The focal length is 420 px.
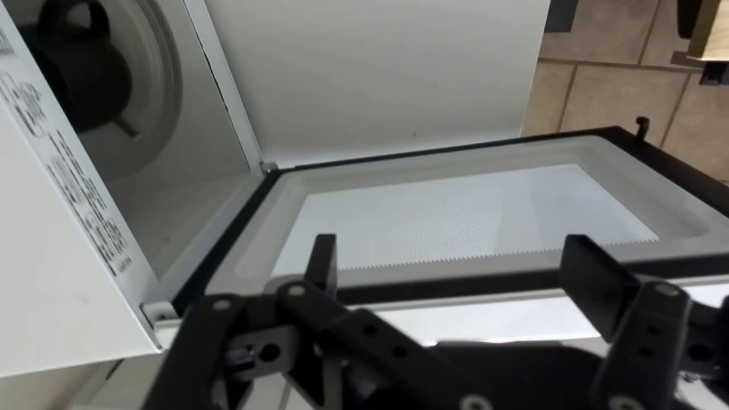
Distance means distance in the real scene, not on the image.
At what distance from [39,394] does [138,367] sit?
0.167 meters

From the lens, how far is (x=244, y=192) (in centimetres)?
46.5

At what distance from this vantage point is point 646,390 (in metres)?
0.071

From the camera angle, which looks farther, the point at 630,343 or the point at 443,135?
the point at 443,135

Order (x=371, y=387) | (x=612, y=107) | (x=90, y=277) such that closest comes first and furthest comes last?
(x=371, y=387) → (x=90, y=277) → (x=612, y=107)

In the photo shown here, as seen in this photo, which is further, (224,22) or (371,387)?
(224,22)

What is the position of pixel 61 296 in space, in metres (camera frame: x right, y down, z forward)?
(-0.183, 0.054, 0.251)

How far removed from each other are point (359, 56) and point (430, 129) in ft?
0.409

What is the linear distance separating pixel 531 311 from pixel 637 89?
119.7 cm

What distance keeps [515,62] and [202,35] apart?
0.356m

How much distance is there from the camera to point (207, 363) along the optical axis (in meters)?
0.087

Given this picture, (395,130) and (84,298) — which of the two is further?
(395,130)

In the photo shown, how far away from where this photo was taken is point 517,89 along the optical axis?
498 mm

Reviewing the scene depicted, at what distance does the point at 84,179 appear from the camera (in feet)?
0.769

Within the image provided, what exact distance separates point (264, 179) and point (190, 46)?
0.166m

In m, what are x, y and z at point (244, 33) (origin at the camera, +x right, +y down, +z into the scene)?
(-0.143, -0.201, 0.485)

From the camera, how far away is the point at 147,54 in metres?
0.469

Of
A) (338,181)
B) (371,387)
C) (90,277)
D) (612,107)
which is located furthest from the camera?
(612,107)

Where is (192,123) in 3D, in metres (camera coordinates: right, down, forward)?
(-0.210, -0.100, 0.502)

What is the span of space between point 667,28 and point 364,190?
1115 mm

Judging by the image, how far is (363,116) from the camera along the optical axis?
1.718 ft

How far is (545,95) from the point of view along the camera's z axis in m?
1.201

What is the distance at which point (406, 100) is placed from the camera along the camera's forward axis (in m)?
0.511
